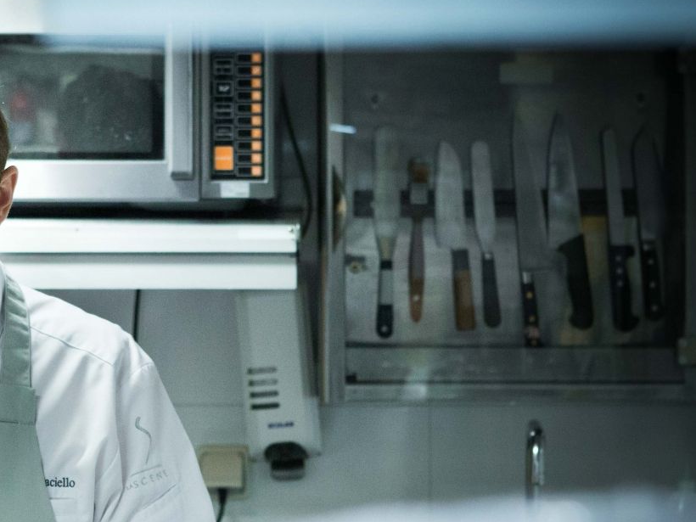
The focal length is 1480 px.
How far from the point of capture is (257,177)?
1.97 meters

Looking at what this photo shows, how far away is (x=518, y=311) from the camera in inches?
94.4

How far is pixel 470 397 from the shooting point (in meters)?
2.39

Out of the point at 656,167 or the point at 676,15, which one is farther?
the point at 656,167

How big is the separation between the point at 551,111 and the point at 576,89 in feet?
0.17

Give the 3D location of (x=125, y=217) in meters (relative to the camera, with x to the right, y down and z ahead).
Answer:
(-0.30, -0.06, 2.02)

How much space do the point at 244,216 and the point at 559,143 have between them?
0.59 meters

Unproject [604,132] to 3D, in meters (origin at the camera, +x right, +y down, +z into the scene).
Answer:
(0.39, -0.20, 2.39)

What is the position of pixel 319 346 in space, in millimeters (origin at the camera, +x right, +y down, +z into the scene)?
(-46, 138, 2389)

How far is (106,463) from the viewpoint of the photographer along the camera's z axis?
52.9 inches

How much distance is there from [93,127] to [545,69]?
78 centimetres

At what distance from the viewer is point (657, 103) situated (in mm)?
2414

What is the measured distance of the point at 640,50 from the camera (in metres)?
2.40

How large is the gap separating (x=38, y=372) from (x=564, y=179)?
1201 millimetres

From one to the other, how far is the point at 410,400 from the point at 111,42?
2.57 ft

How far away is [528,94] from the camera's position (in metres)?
2.41

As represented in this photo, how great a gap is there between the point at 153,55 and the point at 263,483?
78 centimetres

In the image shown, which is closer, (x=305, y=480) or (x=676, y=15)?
(x=676, y=15)

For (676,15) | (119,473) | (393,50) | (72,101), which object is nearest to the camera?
(676,15)

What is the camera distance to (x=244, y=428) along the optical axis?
2.42m

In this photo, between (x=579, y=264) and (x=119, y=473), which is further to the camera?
(x=579, y=264)

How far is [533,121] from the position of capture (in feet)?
7.87

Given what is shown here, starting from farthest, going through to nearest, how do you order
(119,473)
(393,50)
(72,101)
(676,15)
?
(393,50), (72,101), (119,473), (676,15)
